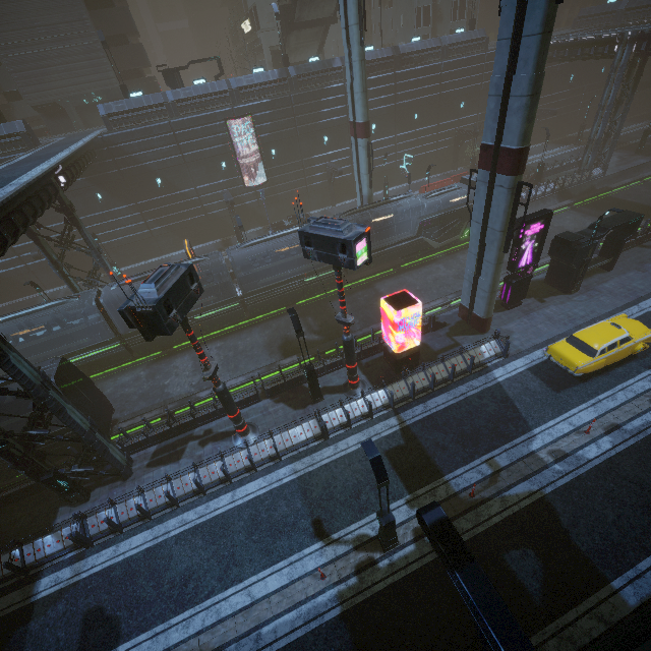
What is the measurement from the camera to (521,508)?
40.8 ft

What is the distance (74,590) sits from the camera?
1257cm

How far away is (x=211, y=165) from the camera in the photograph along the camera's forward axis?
110ft

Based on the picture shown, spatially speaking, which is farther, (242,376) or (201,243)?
(201,243)

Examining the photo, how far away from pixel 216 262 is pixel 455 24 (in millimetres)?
50211

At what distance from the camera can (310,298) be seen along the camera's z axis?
27062mm

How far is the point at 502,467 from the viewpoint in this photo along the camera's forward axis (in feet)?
44.9

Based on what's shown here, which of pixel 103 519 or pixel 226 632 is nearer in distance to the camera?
pixel 226 632

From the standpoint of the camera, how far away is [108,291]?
21875 mm

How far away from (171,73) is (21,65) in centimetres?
1594

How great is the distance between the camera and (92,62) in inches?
1339

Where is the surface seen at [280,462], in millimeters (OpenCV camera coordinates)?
(-2136, 6456, 15359)

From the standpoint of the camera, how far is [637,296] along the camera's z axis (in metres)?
20.2

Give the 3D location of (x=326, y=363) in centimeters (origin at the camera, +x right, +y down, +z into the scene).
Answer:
(3, 221, 1883)

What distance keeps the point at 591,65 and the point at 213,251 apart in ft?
183

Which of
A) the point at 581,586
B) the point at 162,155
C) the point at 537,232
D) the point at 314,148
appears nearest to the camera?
the point at 581,586

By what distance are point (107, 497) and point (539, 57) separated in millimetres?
25402

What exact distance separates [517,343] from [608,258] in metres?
10.6

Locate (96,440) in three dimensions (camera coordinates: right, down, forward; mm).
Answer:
(-9926, 4996, 14086)

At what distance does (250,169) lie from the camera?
35219mm

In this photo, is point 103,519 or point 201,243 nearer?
point 103,519

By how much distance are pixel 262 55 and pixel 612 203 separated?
48482 mm

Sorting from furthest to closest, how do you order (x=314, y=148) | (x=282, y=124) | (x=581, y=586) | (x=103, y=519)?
(x=314, y=148) > (x=282, y=124) > (x=103, y=519) > (x=581, y=586)
